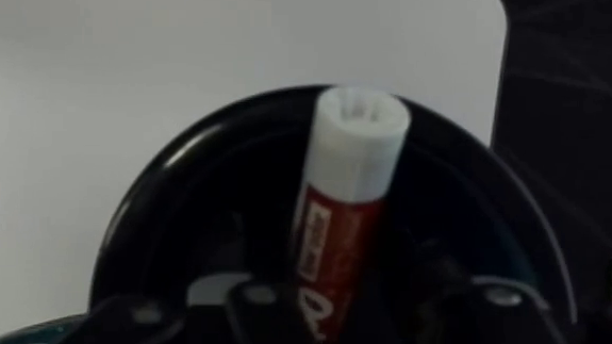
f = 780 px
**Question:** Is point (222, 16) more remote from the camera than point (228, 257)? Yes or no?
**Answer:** yes

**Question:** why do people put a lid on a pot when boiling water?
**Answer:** a lid traps the heat so the water boils faster.

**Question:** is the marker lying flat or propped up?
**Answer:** it's propped up, leaning a little to one side.

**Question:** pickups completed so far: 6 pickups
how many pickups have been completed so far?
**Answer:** 6 pickups

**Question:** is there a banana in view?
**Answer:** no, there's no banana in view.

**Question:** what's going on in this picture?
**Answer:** a red and white marker is standing in a round black container on a white surface, with dark blurry gripper parts along the bottom edge.

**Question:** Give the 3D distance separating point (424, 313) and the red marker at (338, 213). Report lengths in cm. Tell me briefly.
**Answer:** About 2.7 centimetres apart.

